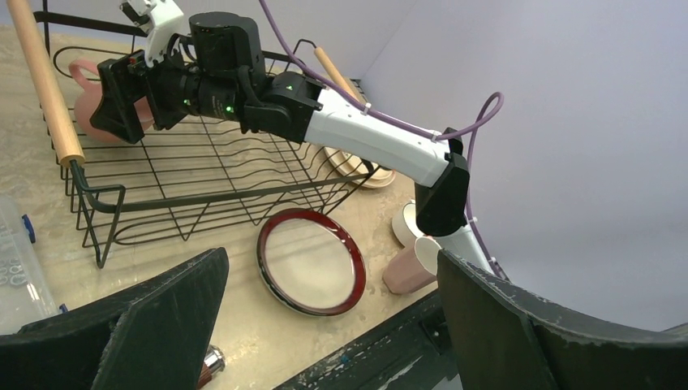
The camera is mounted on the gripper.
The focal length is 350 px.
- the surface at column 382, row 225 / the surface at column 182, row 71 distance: 517 millimeters
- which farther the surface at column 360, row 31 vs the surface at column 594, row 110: the surface at column 360, row 31
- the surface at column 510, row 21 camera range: 860 millimeters
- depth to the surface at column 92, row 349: 69 millimeters
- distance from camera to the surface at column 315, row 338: 545 millimeters
